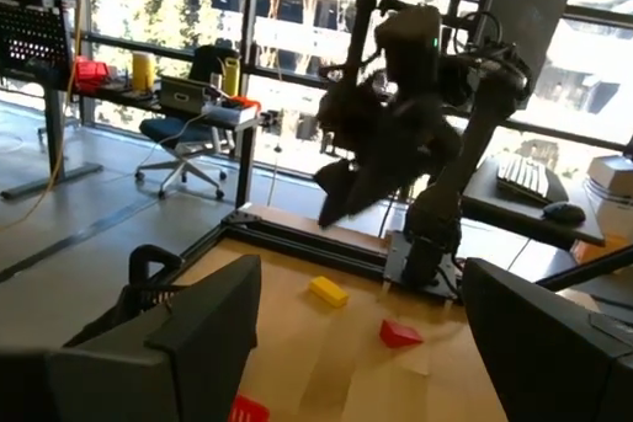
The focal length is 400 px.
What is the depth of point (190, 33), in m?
3.443
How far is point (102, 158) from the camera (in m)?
3.446
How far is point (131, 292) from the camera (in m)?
0.499
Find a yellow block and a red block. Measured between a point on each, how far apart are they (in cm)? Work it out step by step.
Yellow block: at (328, 292), depth ≈ 63.7 cm
Red block: at (400, 336), depth ≈ 56.3 cm
Difference in the image plane ≈ 11.2 cm
Depth difference = 63.7 − 56.3 = 7.4 cm
Total distance = √(difference in the image plane² + depth difference²) = √(11.2² + 7.4²) = 13.4 cm
